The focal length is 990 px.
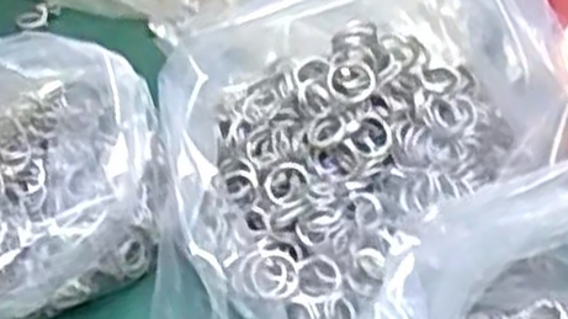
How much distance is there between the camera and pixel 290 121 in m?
0.487

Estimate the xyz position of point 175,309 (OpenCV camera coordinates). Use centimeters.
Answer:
(-5.0, 6.9, 45.1)

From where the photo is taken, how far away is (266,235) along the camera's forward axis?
1.558ft

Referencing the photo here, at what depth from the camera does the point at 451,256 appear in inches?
15.24

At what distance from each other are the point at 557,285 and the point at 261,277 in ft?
0.431

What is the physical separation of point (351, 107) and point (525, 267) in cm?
12.2

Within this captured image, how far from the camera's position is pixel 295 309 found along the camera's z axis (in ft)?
1.497

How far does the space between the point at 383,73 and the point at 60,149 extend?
16.6 cm

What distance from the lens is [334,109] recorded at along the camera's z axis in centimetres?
47.8

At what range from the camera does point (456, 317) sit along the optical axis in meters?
0.395

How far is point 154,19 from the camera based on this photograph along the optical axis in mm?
643

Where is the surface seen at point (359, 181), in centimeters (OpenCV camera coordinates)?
(3.5, 1.0, 47.1)

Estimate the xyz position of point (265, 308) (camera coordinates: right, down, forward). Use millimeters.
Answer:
(-9, 68, 457)

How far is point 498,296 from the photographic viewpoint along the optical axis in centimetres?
39.8

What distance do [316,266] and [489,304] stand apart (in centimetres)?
9.0

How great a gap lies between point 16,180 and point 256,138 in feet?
0.404

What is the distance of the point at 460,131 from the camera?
498 millimetres
